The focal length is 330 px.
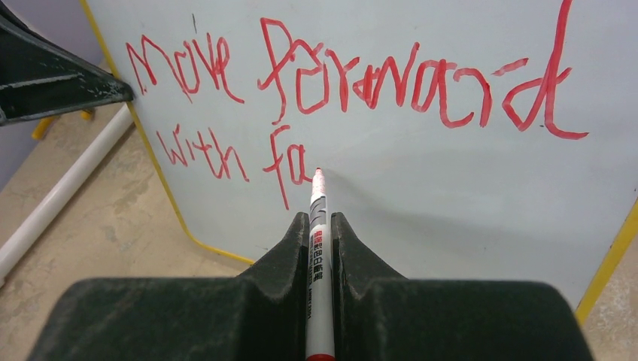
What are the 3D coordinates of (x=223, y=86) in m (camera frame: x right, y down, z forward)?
(-0.070, -0.067, 0.223)

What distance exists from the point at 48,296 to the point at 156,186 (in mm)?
187

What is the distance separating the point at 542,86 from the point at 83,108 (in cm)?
30.9

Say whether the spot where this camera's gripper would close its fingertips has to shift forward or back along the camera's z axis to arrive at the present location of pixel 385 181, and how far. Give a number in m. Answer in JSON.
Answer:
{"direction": "forward", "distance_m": 0.058}

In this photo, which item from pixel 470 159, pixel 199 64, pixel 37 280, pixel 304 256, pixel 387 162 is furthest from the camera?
pixel 37 280

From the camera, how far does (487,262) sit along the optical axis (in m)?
0.20

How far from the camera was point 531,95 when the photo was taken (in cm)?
14.6

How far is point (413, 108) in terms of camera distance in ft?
0.57

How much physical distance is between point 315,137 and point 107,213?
39.0cm

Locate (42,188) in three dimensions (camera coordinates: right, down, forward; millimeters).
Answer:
(-456, 6, 520)

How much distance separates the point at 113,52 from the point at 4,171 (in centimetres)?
49.9

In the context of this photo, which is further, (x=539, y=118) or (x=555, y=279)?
(x=555, y=279)

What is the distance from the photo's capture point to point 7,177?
56.1 centimetres

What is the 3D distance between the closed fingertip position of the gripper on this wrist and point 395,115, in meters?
0.08

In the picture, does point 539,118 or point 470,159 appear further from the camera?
point 470,159

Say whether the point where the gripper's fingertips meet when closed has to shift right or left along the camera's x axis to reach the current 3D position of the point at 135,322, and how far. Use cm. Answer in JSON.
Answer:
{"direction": "left", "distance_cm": 1.7}

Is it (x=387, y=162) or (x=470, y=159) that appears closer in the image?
(x=470, y=159)

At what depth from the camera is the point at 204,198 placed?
0.31 metres

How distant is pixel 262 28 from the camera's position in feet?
0.61

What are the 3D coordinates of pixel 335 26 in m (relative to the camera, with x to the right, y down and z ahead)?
(0.005, -0.082, 0.168)

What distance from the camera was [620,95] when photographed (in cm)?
13.2

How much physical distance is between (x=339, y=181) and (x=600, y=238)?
147mm

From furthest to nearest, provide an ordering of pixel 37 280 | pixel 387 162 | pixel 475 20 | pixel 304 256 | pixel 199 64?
pixel 37 280 → pixel 199 64 → pixel 387 162 → pixel 475 20 → pixel 304 256

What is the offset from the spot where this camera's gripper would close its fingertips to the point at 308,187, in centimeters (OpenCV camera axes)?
(-1.0, -2.4, 9.1)

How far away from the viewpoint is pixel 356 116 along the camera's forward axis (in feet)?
0.62

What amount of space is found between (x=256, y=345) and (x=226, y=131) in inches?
9.08

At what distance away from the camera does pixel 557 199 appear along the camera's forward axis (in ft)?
0.54
